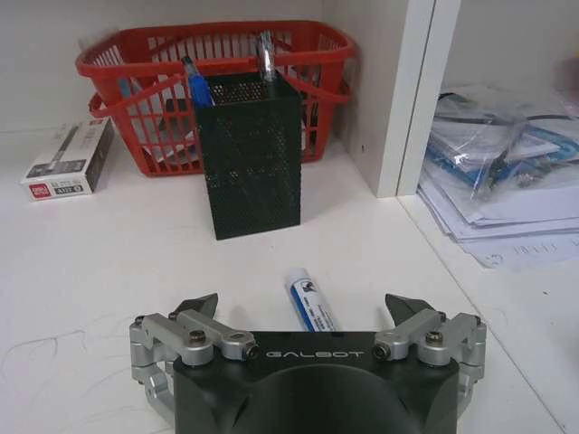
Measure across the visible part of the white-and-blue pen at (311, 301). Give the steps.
Physical span ≈ 2.0 cm
Edges: (295, 309), (324, 296)
Span in pixels = √((324 - 295)² + (309 - 296)²) = 32 px
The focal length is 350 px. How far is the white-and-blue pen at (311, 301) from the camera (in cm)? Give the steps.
Depth = focal length × physical span / span in pixels = 350 × 2.0 / 32 = 21.9 cm
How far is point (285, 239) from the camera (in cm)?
28.5
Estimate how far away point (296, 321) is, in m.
0.224
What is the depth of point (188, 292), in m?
0.243
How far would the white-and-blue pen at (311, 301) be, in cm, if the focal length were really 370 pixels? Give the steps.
Depth = focal length × physical span / span in pixels = 370 × 2.0 / 32 = 23.1 cm
